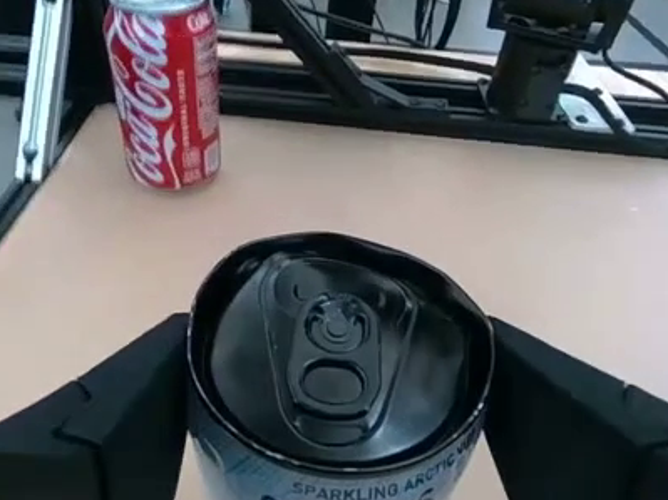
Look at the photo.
distance camera point (139, 363)
A. 7.8 centimetres
B. 29.9 centimetres
C. 15.3 centimetres
A
distance camera point (312, 357)
A. 1.1 centimetres
B. 2.2 centimetres
C. 9.1 centimetres
D. 4.5 centimetres
C
distance camera point (554, 382)
A. 1.9 centimetres
B. 3.9 centimetres
C. 7.9 centimetres
D. 1.0 centimetres
C
distance camera the black lid at (337, 353)
A. 9.2 centimetres
B. 15.6 centimetres
A
distance camera point (658, 251)
A. 38.2 centimetres
B. 64.2 centimetres
A
distance camera point (0, 223)
A. 133.2 centimetres
B. 52.6 centimetres
C. 83.7 centimetres
D. 33.0 centimetres
D
I want to know how far point (139, 363) is from point (554, 382).
A. 6.0 centimetres
B. 2.9 centimetres
A
What's the camera's distance to point (74, 189)?
A. 36.1 centimetres
B. 63.9 centimetres
C. 113.0 centimetres
A
